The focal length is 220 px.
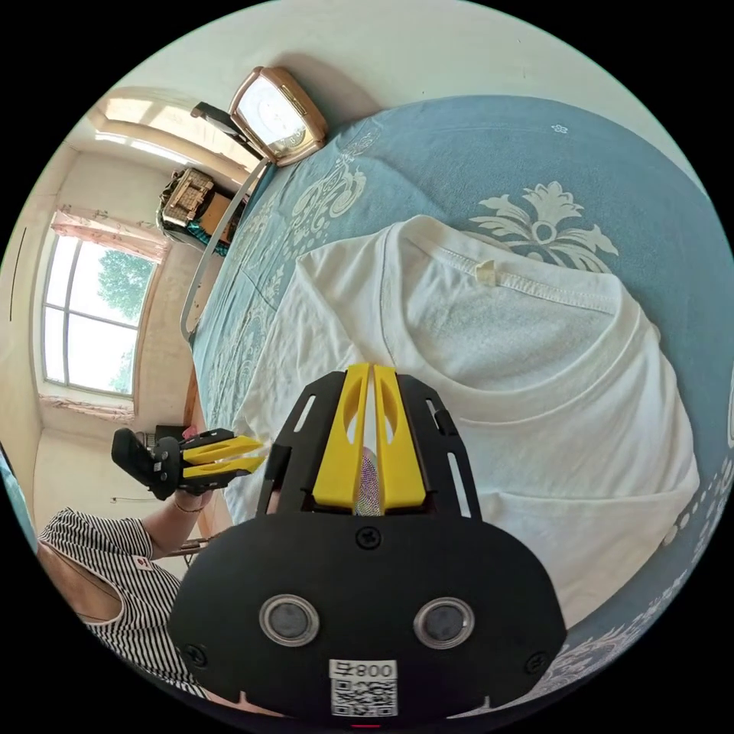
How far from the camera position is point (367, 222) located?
0.881 ft

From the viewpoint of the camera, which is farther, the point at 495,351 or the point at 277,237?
the point at 277,237

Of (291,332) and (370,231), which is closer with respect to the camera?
(370,231)

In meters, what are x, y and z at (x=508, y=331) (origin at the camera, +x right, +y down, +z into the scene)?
(0.115, -0.034, 0.154)

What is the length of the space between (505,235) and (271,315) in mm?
403

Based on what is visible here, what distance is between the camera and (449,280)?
18.9 centimetres

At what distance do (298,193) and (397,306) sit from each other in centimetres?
53.5

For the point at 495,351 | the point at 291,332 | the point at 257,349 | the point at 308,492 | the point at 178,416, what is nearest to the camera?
the point at 308,492

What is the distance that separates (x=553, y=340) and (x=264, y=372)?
0.394m

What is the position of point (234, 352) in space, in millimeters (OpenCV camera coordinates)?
(-344, -53, 485)

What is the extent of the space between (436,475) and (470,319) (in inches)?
5.95

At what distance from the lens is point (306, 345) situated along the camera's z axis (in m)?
0.292

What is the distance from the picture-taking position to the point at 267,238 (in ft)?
1.646

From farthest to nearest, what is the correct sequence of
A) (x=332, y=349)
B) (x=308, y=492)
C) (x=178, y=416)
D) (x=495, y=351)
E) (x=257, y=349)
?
(x=178, y=416) → (x=257, y=349) → (x=332, y=349) → (x=495, y=351) → (x=308, y=492)

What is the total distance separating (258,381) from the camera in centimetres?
35.4

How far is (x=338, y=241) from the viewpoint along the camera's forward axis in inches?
11.71

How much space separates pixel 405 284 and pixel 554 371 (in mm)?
166

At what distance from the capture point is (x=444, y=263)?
0.635 feet

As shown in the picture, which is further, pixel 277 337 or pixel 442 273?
pixel 277 337

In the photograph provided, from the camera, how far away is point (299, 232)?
39.1 centimetres

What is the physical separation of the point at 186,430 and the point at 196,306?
7.213 feet

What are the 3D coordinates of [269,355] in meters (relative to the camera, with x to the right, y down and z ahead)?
(-0.175, -0.031, 0.352)

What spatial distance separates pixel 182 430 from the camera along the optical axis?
120.57 inches
